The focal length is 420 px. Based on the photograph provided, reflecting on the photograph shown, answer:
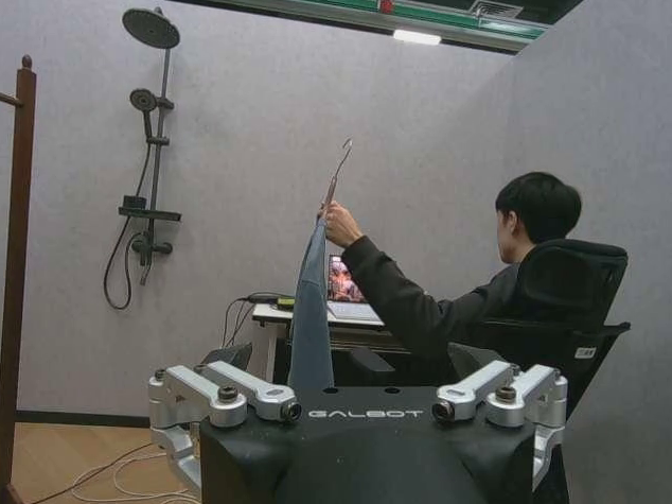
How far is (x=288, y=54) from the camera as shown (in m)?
2.132

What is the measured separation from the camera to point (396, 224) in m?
2.236

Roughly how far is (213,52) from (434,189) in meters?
1.342

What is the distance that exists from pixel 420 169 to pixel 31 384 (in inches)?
89.91

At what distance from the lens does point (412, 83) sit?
2.215m

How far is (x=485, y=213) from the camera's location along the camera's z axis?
2293 mm

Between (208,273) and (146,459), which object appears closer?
(146,459)

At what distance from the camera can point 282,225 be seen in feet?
7.101

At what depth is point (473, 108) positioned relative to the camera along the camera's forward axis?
226.1 centimetres

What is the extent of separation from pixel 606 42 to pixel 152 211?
6.693 feet

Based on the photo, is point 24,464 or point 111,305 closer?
point 24,464

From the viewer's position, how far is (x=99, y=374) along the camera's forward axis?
2079 mm

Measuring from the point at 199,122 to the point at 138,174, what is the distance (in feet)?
1.328

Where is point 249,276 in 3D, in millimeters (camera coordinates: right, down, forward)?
(-449, 127, 2154)

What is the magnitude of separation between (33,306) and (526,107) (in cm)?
266.9

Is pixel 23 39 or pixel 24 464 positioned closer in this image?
pixel 24 464

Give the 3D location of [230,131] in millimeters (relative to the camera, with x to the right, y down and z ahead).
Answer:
(-539, -618, 2114)

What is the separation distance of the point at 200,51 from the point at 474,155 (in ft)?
5.017

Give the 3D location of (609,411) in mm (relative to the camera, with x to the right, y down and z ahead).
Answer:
(927, 538, 1396)

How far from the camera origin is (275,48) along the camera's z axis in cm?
212.3

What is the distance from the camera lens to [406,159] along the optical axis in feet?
7.313
